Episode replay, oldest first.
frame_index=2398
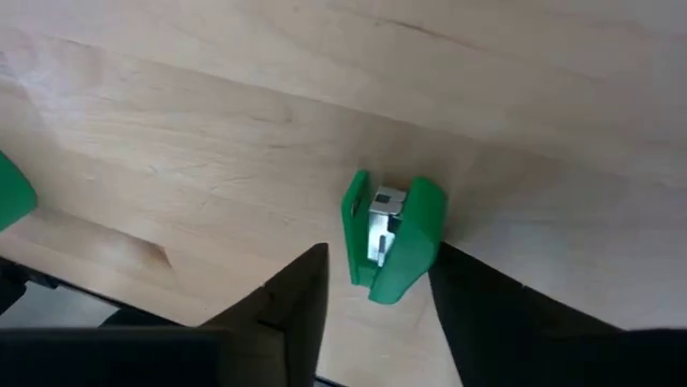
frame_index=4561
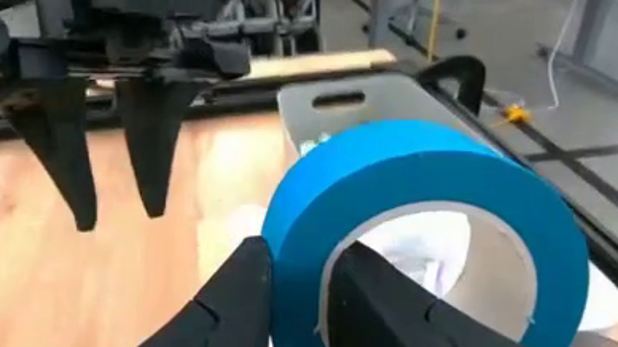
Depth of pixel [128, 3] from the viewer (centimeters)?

Close to 21.0 cm.

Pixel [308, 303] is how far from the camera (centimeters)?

It's about 9.8 cm away.

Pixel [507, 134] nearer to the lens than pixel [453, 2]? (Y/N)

Y

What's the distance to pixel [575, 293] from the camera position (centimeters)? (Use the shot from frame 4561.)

Its depth is about 10.8 cm.

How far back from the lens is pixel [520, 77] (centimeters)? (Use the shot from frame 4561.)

That's 301.4 cm.

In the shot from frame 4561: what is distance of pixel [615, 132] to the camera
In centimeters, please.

245.6 cm, roughly.

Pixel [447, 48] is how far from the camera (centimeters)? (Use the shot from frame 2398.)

6.3 cm, roughly.

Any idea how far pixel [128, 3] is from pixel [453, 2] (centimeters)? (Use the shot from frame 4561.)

About 451.8 cm apart.

